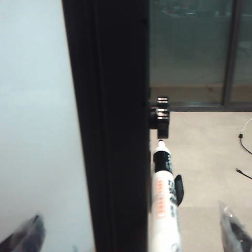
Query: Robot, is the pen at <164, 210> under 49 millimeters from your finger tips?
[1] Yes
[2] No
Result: 1
